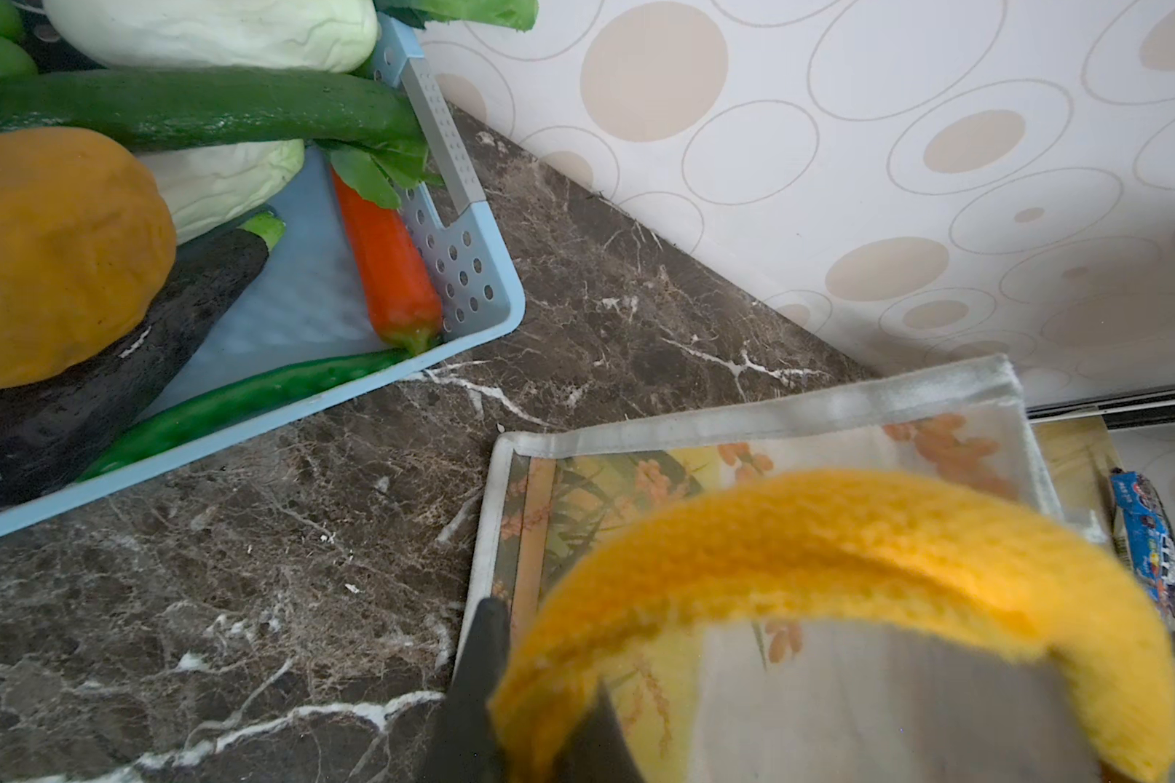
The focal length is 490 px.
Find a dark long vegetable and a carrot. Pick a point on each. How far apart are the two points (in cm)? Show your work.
Dark long vegetable: at (239, 401), depth ≈ 23.0 cm
Carrot: at (405, 307), depth ≈ 25.8 cm
Offset across the image ≈ 8.3 cm
Depth offset = 25.8 - 23.0 = 2.8 cm
Total distance = √(offset across the image² + depth offset²) = √(8.3² + 2.8²) = 8.8 cm
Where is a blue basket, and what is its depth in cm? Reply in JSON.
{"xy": [298, 319], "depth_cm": 26.3}
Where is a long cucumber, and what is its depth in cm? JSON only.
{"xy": [161, 110], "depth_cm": 19.1}
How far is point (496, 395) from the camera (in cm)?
32.6
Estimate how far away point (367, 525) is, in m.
0.261
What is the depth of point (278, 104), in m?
0.216
